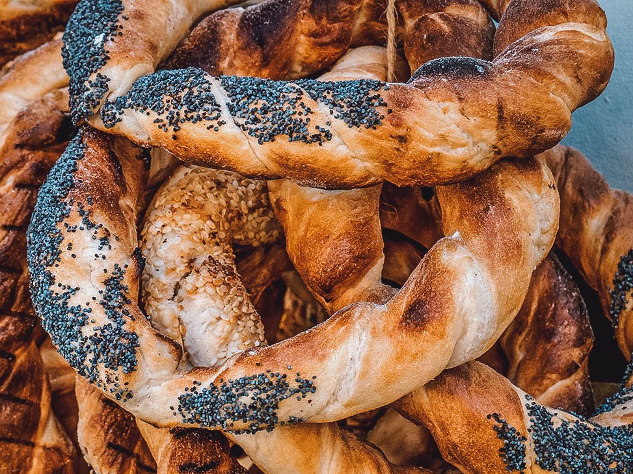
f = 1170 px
Tell me the distance between the camera and the poppy seed pretzel at column 321, row 354. Around 11.7 inches.
